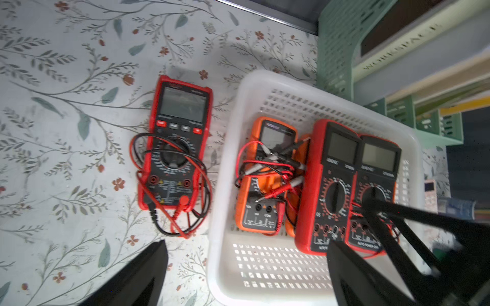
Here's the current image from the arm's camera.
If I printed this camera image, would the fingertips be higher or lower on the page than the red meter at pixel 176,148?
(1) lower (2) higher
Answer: (1)
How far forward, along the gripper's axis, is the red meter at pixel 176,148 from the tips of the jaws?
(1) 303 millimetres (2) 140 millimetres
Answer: (2)
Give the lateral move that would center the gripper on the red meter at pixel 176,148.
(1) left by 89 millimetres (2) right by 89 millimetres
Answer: (1)
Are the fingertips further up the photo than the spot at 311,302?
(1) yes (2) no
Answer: (1)
